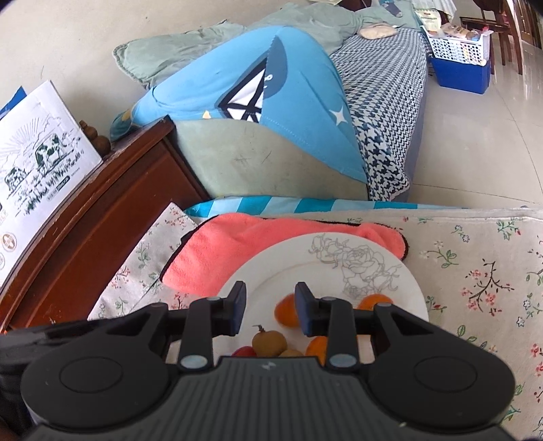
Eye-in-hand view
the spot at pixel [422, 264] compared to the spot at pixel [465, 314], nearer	spot at pixel [465, 314]
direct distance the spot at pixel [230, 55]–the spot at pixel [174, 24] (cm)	78.5
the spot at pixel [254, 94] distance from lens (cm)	27.4
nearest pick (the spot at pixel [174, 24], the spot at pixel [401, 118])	spot at pixel [401, 118]
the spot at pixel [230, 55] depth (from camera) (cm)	25.2
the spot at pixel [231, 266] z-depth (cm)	28.4
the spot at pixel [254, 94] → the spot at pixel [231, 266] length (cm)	20.7
